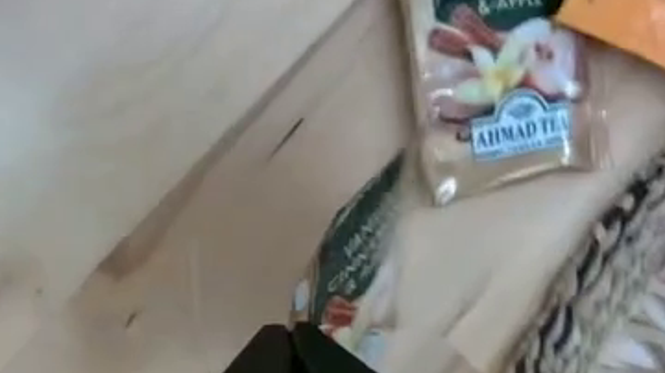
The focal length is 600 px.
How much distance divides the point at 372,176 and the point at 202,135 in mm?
50

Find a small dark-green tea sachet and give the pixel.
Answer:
(353, 263)

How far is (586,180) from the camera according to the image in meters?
0.201

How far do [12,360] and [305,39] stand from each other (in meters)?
0.115

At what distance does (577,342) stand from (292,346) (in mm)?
142

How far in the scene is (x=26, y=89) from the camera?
13.9cm

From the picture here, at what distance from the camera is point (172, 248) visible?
156 millimetres

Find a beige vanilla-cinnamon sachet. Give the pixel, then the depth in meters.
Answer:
(492, 61), 0.180 meters

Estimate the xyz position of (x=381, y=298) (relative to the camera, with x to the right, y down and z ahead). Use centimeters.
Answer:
(1.4, 3.3, 18.0)

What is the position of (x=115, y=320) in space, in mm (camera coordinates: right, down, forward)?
(-58, 36, 152)

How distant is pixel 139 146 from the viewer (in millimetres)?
150

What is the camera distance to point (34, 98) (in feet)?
0.459

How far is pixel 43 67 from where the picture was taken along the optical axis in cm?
14.0

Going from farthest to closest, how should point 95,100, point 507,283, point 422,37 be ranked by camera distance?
1. point 507,283
2. point 422,37
3. point 95,100

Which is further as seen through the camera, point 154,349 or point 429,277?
point 429,277

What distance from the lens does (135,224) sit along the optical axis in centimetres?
15.2

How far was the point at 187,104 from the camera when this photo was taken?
0.154 meters

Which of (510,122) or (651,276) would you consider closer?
(510,122)

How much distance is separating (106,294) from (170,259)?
2.0cm
